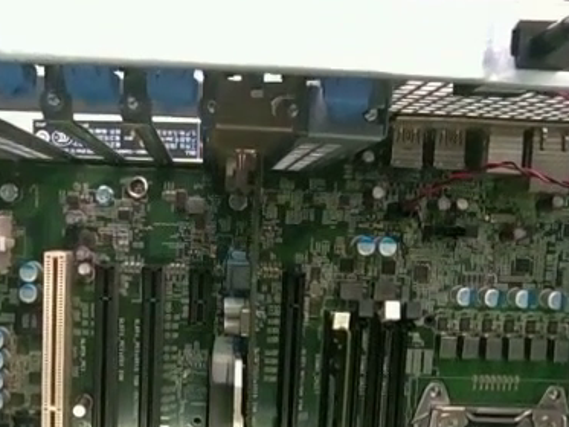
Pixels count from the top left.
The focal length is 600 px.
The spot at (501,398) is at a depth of 10.9 inches.
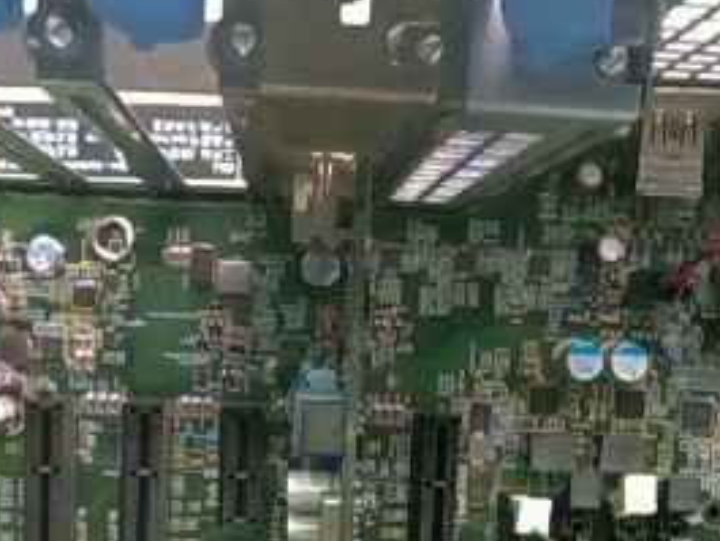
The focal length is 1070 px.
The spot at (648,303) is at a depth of 9.2 inches.
